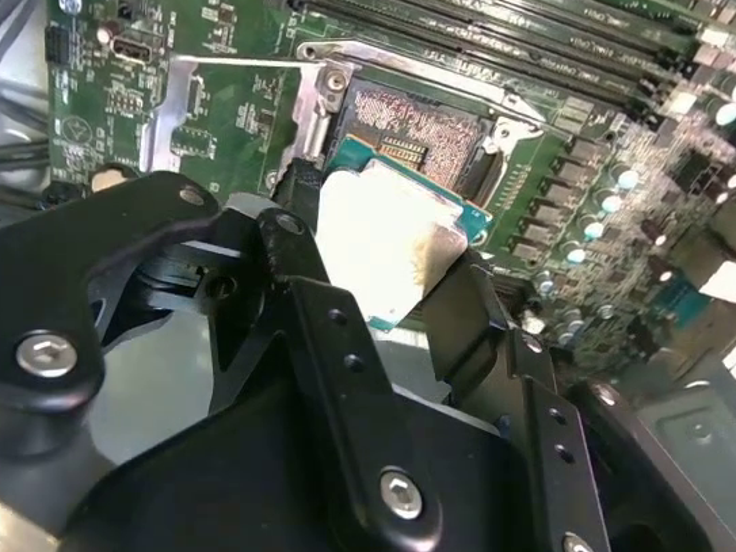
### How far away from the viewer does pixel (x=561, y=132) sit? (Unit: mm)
220mm, roughly.

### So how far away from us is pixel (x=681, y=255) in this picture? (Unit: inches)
The depth is 9.9in.

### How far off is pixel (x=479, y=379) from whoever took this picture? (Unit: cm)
Somewhere near 11.9cm.

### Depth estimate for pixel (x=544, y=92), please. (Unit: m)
Roughly 0.210m.

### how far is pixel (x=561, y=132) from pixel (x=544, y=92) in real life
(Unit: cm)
Best guess: 1.9cm.

